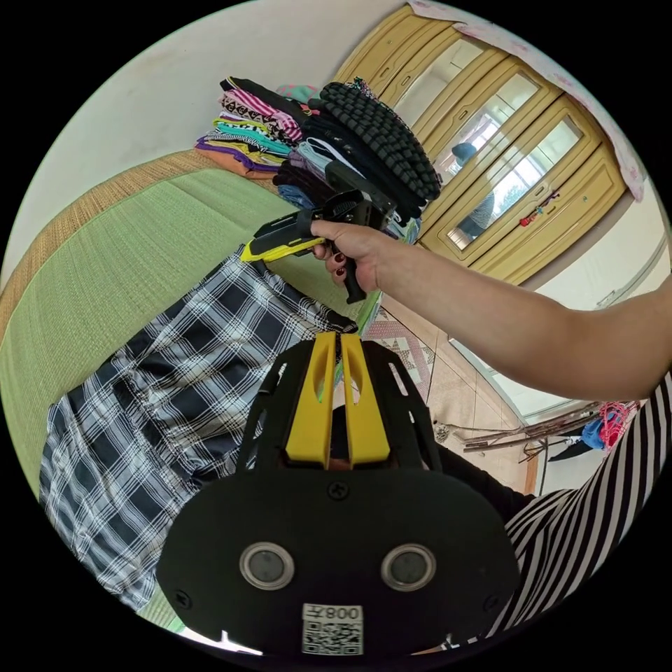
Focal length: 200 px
What is the distance between the camera and the point at column 232, row 188?
Options: 25.1 cm | 39.9 cm | 10.0 cm | 15.9 cm
=> 39.9 cm
Distance of the point at column 414, row 176 from the lens?
Options: 23.7 cm | 33.6 cm | 16.7 cm
=> 33.6 cm
Could you tell me how far apart the point at column 298, row 199 and the point at column 232, row 188 really are?
Options: 19.9 cm | 12.6 cm
=> 19.9 cm
Given the point at column 220, row 295 and the point at column 222, row 185, return the one closer to the camera.
Options: the point at column 220, row 295 | the point at column 222, row 185
=> the point at column 220, row 295
Of the point at column 298, row 199 and the point at column 420, row 187, which lies nearer to the camera?
Options: the point at column 420, row 187 | the point at column 298, row 199
=> the point at column 420, row 187
